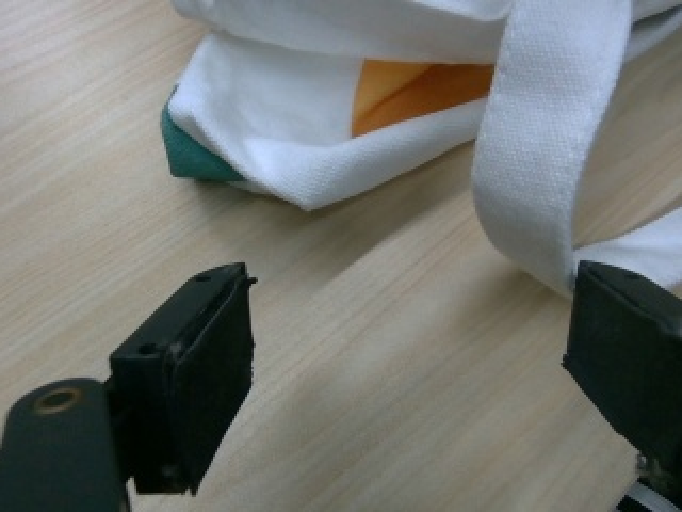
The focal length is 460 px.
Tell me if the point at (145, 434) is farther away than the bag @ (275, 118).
no

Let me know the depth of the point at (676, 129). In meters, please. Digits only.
0.161

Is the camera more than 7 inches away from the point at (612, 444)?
no

